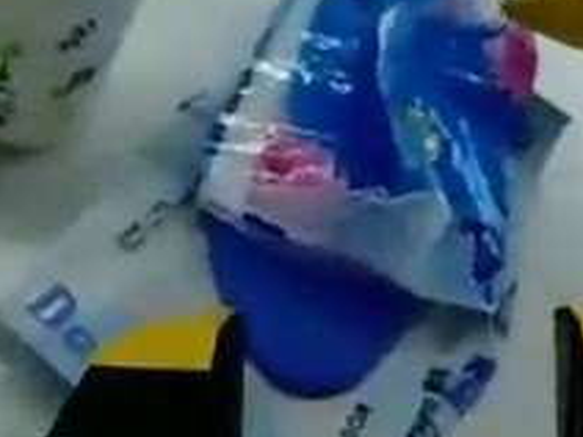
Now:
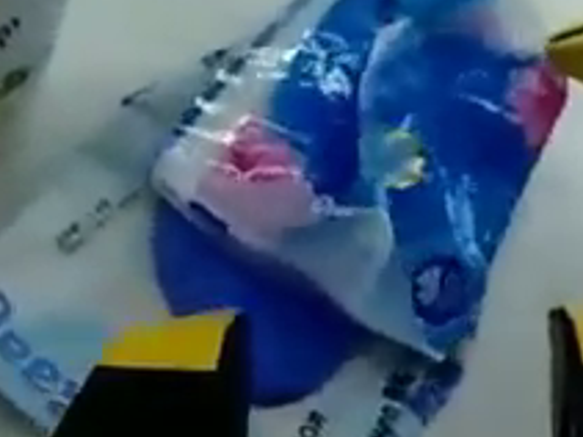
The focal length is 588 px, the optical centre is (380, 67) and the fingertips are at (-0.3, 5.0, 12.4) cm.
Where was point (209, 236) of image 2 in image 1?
[260, 241]
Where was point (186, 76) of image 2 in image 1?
[225, 85]
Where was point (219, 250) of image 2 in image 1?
[271, 253]
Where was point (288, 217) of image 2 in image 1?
[333, 214]
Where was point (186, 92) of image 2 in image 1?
[219, 103]
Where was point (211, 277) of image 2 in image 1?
[252, 281]
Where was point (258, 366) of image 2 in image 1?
[291, 362]
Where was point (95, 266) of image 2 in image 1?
[154, 265]
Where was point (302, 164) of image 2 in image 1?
[332, 161]
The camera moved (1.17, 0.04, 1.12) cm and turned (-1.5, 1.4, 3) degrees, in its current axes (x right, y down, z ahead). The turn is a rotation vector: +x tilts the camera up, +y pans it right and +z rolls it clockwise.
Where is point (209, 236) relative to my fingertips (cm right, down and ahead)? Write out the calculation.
In image 1: (260, 241)
Lens distortion: too large to triangulate
Estimated depth ≈ 15.4 cm
Right of the camera ≈ -4.7 cm
Down from the camera ≈ 4.7 cm
From the fingertips = (right, down, depth) − fingertips = (-4.7, 4.7, 15.4) − (-0.3, 5.0, 12.4) = (-4.4, -0.3, 3.0) cm
Is that point where the fingertips would close? no
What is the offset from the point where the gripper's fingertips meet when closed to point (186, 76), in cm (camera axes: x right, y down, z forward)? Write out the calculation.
In image 1: (225, 85)
Lens distortion: too large to triangulate
Estimated depth ≈ 18.2 cm
Right of the camera ≈ -6.2 cm
Down from the camera ≈ 0.3 cm
From the fingertips = (right, down, depth) − fingertips = (-6.2, 0.3, 18.2) − (-0.3, 5.0, 12.4) = (-5.9, -4.7, 5.8) cm
Is that point where the fingertips would close? no
